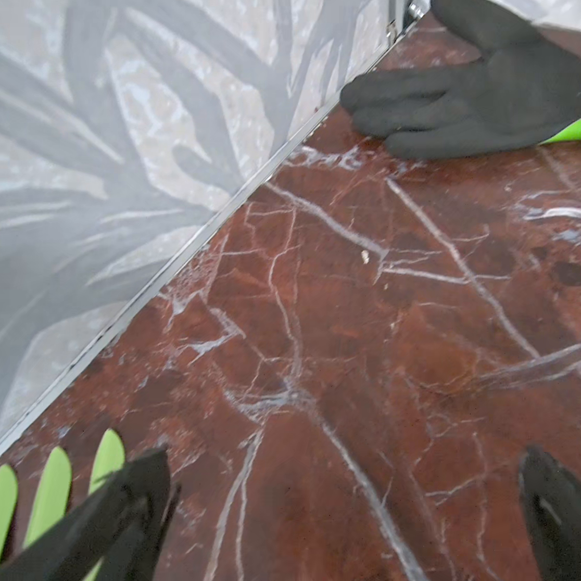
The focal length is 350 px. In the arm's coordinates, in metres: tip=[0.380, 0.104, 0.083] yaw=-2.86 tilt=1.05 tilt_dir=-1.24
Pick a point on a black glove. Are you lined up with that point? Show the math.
Black glove: at (465, 96)
Spot straight below the gripper: (357, 484)
Gap right in the picture ~ 0.088 m
Gap up in the picture ~ 0.226 m
Picture right, in the arm's axes = (cos(yaw), sin(yaw)) = (cos(-2.86), sin(-2.86)) = (-0.961, -0.278)
Picture up, in the arm's axes = (-sin(yaw), cos(yaw)) = (0.278, -0.961)
Move = gap right * picture right + gap up * picture up = 0.088 * (-0.961, -0.278) + 0.226 * (0.278, -0.961) = (-0.022, -0.242) m
New position = tip + move = (0.380, 0.104) + (-0.022, -0.242) = (0.358, -0.138) m
Length of the move = sqrt((-0.022)**2 + (-0.242)**2) = 0.243 m
Lined up (within 0.02 m)? 0.243 >= 0.02, so no
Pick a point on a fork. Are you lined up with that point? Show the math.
Fork: at (48, 485)
Spot straight below the gripper: (357, 484)
Gap right in the picture ~ -0.150 m
Gap up in the picture ~ 0.001 m
Picture right, in the arm's axes = (cos(yaw), sin(yaw)) = (cos(-2.86), sin(-2.86)) = (-0.961, -0.278)
Picture up, in the arm's axes = (-sin(yaw), cos(yaw)) = (0.278, -0.961)
Move = gap right * picture right + gap up * picture up = -0.150 * (-0.961, -0.278) + 0.001 * (0.278, -0.961) = (0.144, 0.041) m
New position = tip + move = (0.380, 0.104) + (0.144, 0.041) = (0.524, 0.145) m
Length of the move = sqrt(0.144**2 + 0.041**2) = 0.150 m
Lined up (within 0.02 m)? 0.150 >= 0.02, so no
